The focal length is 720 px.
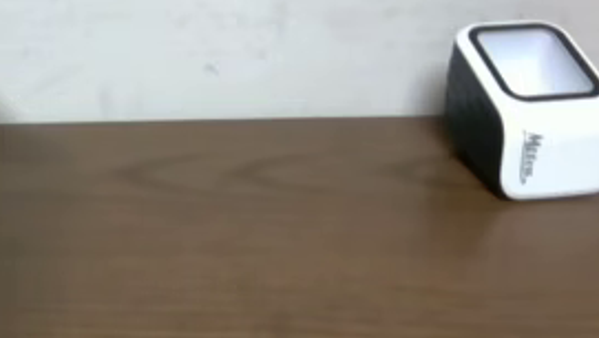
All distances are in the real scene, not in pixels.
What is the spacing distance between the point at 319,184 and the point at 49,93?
244 millimetres

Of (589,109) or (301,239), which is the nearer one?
(301,239)

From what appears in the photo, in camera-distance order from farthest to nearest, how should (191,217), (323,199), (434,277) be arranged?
(323,199) → (191,217) → (434,277)

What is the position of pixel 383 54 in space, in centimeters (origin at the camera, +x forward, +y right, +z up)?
(61.9, 6.5, 9.2)

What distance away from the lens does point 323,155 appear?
1.860ft

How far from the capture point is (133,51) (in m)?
0.59

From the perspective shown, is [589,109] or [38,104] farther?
[38,104]

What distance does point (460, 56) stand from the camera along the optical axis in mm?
548

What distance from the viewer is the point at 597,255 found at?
1.526 ft

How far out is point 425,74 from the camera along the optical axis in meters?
0.63

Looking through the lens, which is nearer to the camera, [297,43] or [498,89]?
[498,89]

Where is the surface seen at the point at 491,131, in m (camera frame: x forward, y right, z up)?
(0.512, 0.124, 0.023)

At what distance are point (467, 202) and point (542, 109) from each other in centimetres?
7.5

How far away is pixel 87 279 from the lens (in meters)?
0.40

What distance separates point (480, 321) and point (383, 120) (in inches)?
10.67

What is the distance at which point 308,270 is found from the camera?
0.42 metres

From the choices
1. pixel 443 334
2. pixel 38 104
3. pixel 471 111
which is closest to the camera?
pixel 443 334

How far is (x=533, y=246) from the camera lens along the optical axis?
0.47 metres

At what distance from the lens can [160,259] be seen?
42.2 centimetres

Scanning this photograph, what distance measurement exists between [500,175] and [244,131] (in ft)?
0.66

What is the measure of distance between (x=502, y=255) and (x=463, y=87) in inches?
5.71

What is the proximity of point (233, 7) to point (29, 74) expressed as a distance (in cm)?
17.6

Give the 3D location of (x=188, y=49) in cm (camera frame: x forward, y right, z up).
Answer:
(59.3, -9.2, 9.7)
